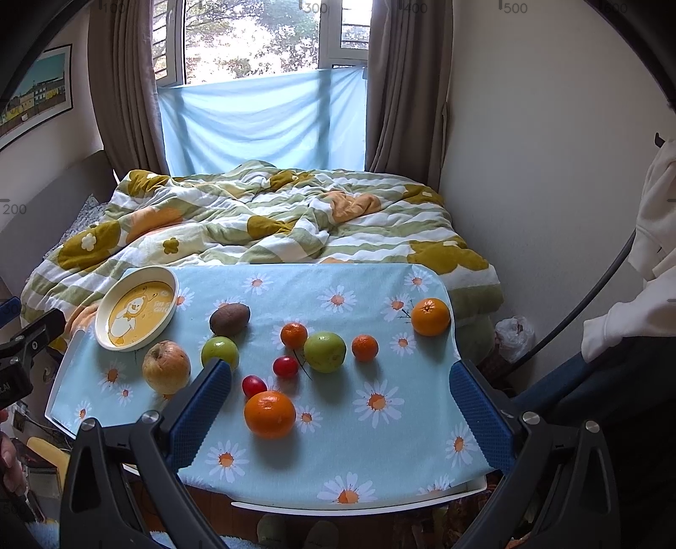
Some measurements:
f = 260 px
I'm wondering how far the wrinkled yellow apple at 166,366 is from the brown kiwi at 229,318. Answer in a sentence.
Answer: The actual distance between the brown kiwi at 229,318 and the wrinkled yellow apple at 166,366 is close to 12.0 centimeters.
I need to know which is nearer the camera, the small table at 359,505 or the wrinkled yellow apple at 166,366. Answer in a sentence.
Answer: Of the small table at 359,505 and the wrinkled yellow apple at 166,366, the camera is closer to the small table.
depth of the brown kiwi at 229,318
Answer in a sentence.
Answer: The brown kiwi at 229,318 has a depth from the camera of 34.9 centimeters.
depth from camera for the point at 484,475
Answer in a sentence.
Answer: Looking through the camera, the point at 484,475 is about 21.5 centimeters away.
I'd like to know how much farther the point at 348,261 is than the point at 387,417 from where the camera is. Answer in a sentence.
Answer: With the point at 387,417 set to zero depth, the point at 348,261 sits at 43.8 centimeters.
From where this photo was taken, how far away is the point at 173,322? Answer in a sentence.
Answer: The depth at the point at 173,322 is 37.5 centimeters.
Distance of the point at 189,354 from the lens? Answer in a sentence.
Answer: The camera is separated from the point at 189,354 by 33.8 centimeters.
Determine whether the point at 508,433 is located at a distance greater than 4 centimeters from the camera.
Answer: Yes.
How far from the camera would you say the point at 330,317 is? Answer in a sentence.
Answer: Relative to the camera, the point at 330,317 sits at a depth of 40.0 centimeters.
